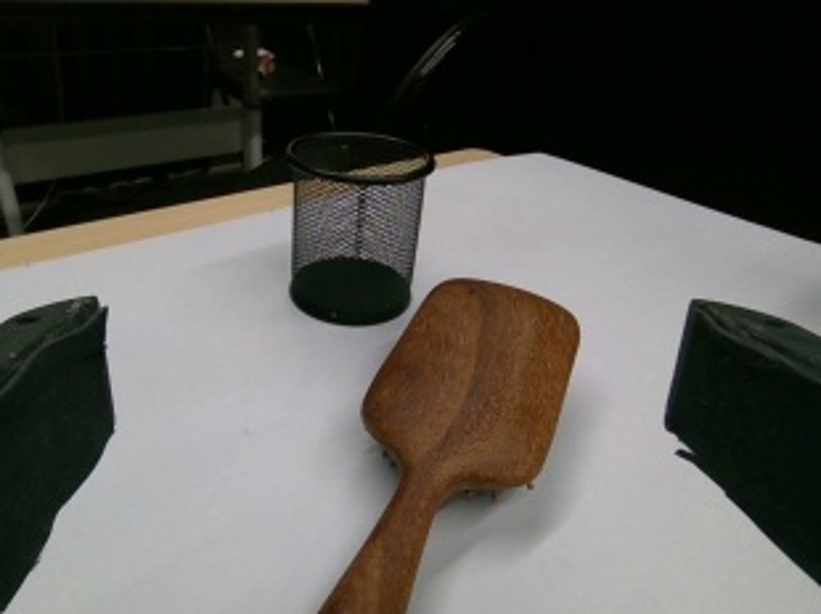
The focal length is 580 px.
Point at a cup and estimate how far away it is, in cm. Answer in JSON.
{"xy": [342, 276], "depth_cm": 34.8}
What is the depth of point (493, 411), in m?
0.24
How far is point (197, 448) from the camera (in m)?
0.27
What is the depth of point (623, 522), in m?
0.25
